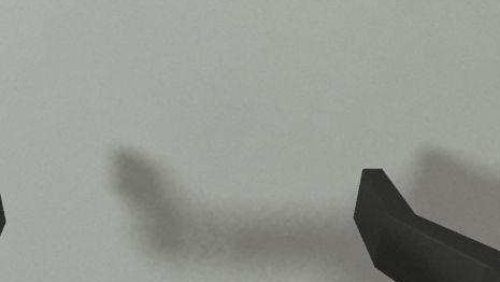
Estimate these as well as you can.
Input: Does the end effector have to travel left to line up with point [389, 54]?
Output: nope
